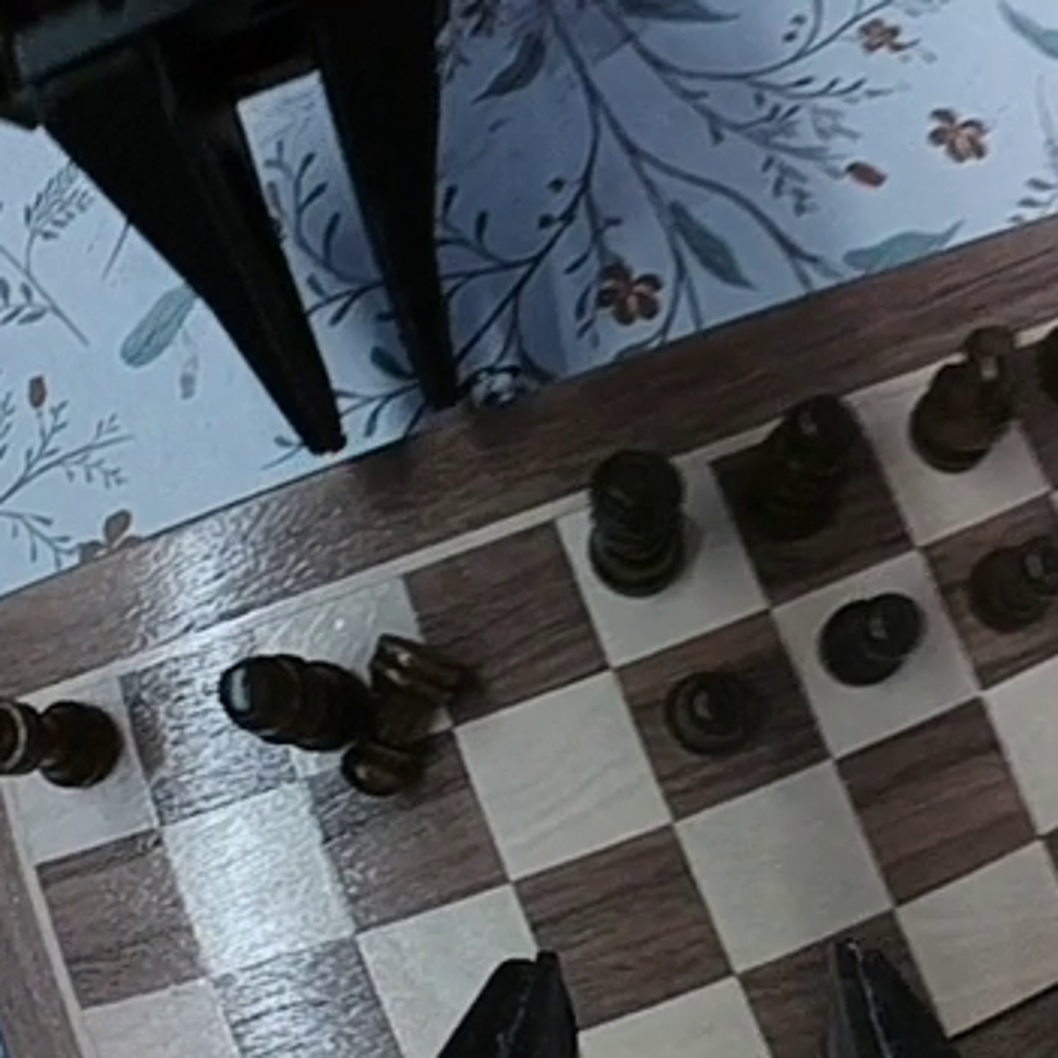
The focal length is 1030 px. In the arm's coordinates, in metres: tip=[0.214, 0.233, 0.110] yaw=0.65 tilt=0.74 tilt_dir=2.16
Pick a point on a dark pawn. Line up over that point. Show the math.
Dark pawn: pixel (73, 743)
Where the gripper would land: (666, 904)
Error right in the image ≈ -0.108 m
Error up in the image ≈ 0.025 m
Image right, in the arm's axes = (cos(yaw), sin(yaw)) = (cos(0.65), sin(0.65)) = (0.796, 0.605)
Image up, in the arm's axes = (-sin(yaw), cos(yaw)) = (-0.605, 0.796)
Move = error right · image right + error up · image up = -0.108 · (0.796, 0.605) + 0.025 · (-0.605, 0.796) = (-0.101, -0.045) m
New position = tip + move = (0.214, 0.233) + (-0.101, -0.045) = (0.113, 0.188) m
Length of the move = √((-0.101)² + (-0.045)²) = 0.111 m
Lined up before the move (within 0.02 m)? 0.111 ≥ 0.02, so no
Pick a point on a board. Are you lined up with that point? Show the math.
Board: pixel (233, 947)
Where the gripper would land: (666, 904)
Error right in the image ≈ -0.080 m
Error up in the image ≈ -0.011 m
Image right, in the arm's axes = (cos(yaw), sin(yaw)) = (cos(0.65), sin(0.65)) = (0.796, 0.605)
Image up, in the arm's axes = (-sin(yaw), cos(yaw)) = (-0.605, 0.796)
Move = error right · image right + error up · image up = -0.080 · (0.796, 0.605) + (-0.011) · (-0.605, 0.796) = (-0.057, -0.057) m
New position = tip + move = (0.214, 0.233) + (-0.057, -0.057) = (0.157, 0.176) m
Length of the move = √((-0.057)² + (-0.057)²) = 0.081 m
Lined up (within 0.02 m)? 0.081 ≥ 0.02, so no
